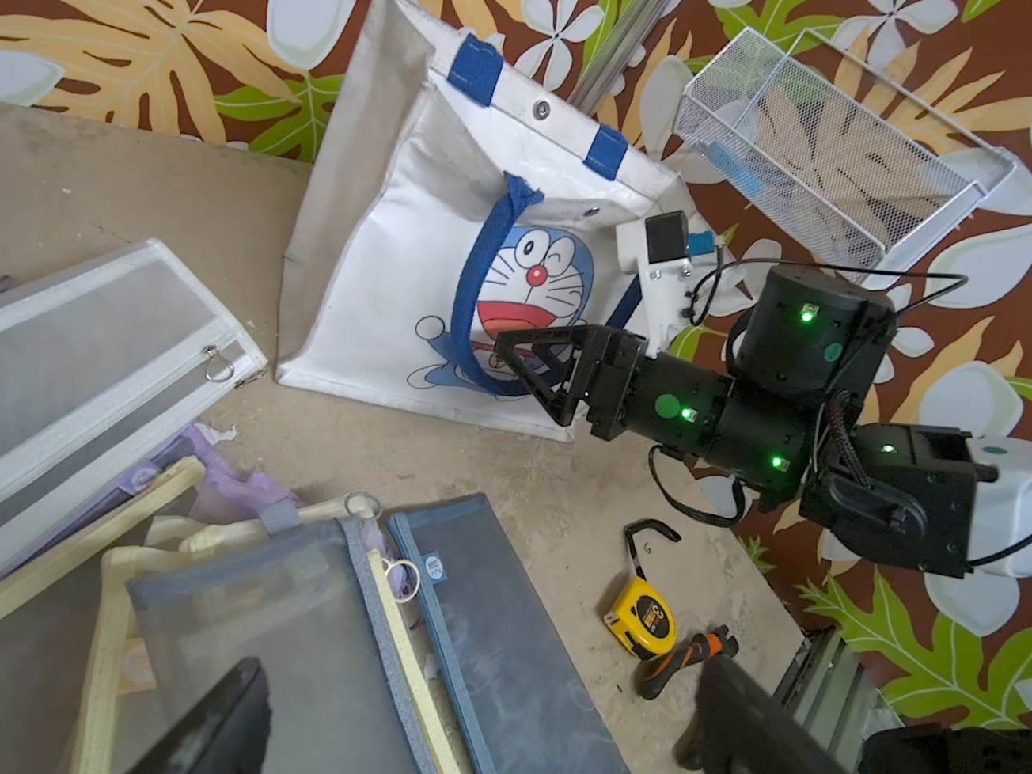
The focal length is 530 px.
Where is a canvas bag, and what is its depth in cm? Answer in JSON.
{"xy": [466, 206], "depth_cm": 33.2}
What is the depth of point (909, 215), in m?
0.555
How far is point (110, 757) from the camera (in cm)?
20.9
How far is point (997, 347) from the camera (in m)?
0.521
